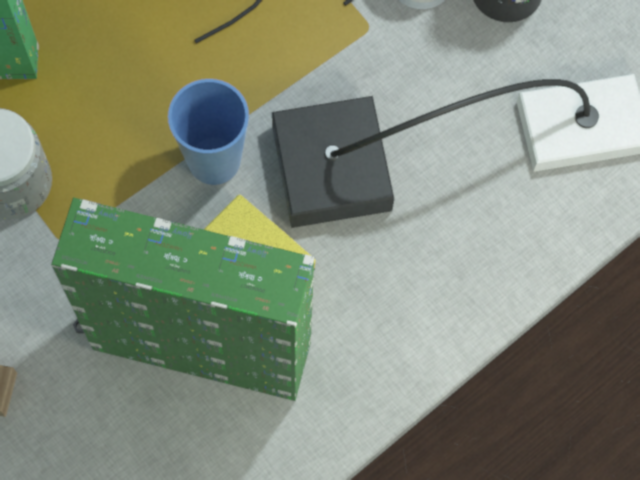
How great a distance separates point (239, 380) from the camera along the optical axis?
1.444m

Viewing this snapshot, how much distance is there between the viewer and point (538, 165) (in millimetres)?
1529

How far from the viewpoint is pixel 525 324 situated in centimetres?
149.5

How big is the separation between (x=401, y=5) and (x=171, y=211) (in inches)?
12.76

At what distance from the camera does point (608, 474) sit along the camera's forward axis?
7.470ft

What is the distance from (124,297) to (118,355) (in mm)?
221

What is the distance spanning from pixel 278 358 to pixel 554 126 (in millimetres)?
400

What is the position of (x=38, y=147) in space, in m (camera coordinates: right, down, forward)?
(-0.265, -0.087, 1.458)

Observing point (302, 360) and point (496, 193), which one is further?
point (496, 193)

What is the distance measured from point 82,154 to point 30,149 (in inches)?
4.39

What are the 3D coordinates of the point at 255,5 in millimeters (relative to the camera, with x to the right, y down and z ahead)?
(-66, -241, 1595)

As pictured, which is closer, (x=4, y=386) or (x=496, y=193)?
(x=4, y=386)

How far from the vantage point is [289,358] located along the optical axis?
4.319 ft

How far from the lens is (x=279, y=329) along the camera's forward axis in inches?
48.65

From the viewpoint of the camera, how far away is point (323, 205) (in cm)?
148.9

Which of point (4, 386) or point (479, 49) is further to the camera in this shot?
point (479, 49)

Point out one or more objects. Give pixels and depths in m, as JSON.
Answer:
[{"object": "cup", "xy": [210, 127], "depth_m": 1.529}]

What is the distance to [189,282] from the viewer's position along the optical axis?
1.223 meters
